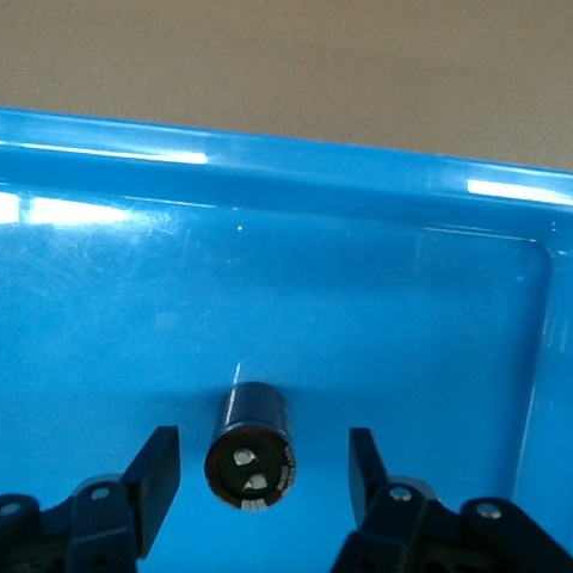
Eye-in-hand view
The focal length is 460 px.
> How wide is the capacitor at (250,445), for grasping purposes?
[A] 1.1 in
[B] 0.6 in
[A] 1.1 in
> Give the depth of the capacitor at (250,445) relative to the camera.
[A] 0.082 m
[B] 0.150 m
[B] 0.150 m
